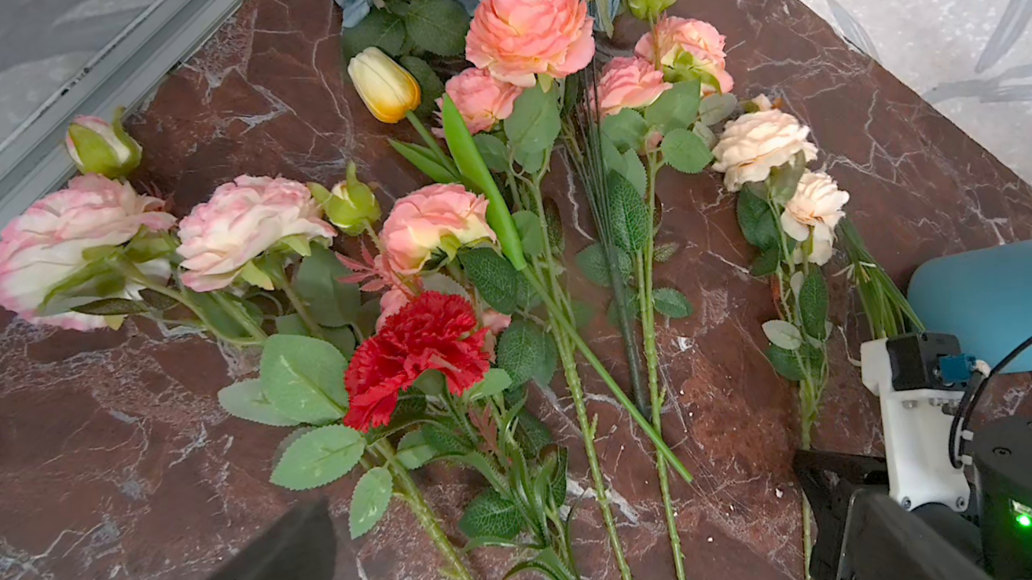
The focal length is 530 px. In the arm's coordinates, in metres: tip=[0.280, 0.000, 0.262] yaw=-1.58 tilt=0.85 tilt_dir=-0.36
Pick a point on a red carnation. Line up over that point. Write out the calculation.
Red carnation: pixel (417, 350)
Where the gripper would land: (450, 453)
Error right in the image ≈ -0.023 m
Error up in the image ≈ 0.044 m
Image right, in the arm's axes = (cos(yaw), sin(yaw)) = (cos(-1.58), sin(-1.58)) = (-0.009, -1.000)
Image up, in the arm's axes = (-sin(yaw), cos(yaw)) = (1.000, -0.009)
Move = error right × image right + error up × image up = -0.023 × (-0.009, -1.000) + 0.044 × (1.000, -0.009) = (0.044, 0.023) m
Target = tip + move = (0.280, 0.000) + (0.044, 0.023) = (0.324, 0.023) m
Distance to move = √(0.044² + 0.023²) = 0.050 m
Lined up already (within 0.02 m)? 0.050 ≥ 0.02, so no
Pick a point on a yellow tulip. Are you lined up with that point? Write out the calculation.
Yellow tulip: pixel (384, 86)
Where the gripper would land: (450, 453)
Error right in the image ≈ -0.054 m
Error up in the image ≈ 0.197 m
Image right, in the arm's axes = (cos(yaw), sin(yaw)) = (cos(-1.58), sin(-1.58)) = (-0.009, -1.000)
Image up, in the arm's axes = (-sin(yaw), cos(yaw)) = (1.000, -0.009)
Move = error right × image right + error up × image up = -0.054 × (-0.009, -1.000) + 0.197 × (1.000, -0.009) = (0.197, 0.052) m
Target = tip + move = (0.280, 0.000) + (0.197, 0.052) = (0.477, 0.052) m
Distance to move = √(0.197² + 0.052²) = 0.204 m
Lined up (within 0.02 m)? 0.204 ≥ 0.02, so no
